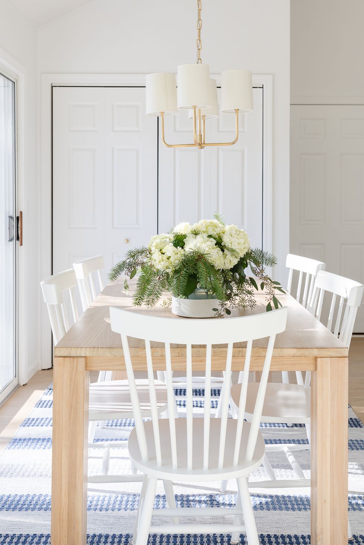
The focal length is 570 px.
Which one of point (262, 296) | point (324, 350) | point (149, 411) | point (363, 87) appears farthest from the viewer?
point (363, 87)

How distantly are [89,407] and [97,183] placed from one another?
2.41 meters

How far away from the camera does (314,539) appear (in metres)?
1.76

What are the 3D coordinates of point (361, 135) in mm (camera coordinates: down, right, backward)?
(-1246, 1630, -5209)

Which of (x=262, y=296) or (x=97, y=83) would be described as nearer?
(x=262, y=296)

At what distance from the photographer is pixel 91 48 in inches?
158

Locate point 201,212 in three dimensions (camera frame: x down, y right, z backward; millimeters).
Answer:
(-442, 142, -4166)

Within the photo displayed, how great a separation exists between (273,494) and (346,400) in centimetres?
88

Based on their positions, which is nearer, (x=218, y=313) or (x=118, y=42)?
(x=218, y=313)

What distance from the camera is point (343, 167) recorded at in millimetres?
5237

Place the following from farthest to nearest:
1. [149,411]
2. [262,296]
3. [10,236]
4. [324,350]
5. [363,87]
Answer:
[363,87]
[10,236]
[262,296]
[149,411]
[324,350]

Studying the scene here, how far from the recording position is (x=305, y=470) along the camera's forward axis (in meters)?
2.60

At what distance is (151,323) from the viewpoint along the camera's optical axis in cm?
147

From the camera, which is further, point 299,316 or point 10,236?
point 10,236

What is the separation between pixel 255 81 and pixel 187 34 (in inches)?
23.2

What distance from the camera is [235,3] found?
13.1 ft

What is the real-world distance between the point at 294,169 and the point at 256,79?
1383 millimetres

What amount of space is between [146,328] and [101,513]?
1096mm

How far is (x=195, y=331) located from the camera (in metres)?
1.45

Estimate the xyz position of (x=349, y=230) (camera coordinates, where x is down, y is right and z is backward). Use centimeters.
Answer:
(-39, 154, -529)

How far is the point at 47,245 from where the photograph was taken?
162 inches

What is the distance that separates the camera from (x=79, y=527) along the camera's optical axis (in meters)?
1.70

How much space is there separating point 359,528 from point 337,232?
3505mm
